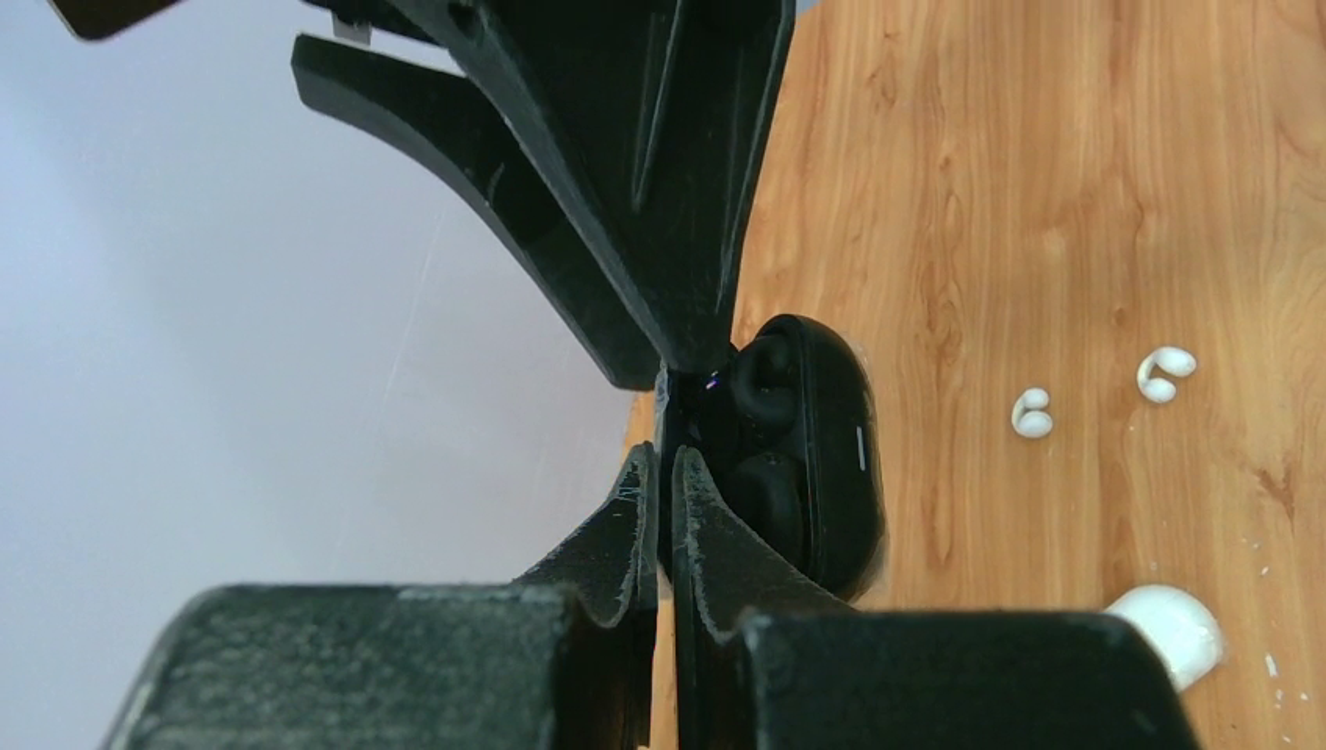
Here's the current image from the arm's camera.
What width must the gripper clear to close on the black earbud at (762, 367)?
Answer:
13 mm
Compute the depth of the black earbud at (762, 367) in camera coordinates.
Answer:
151 mm
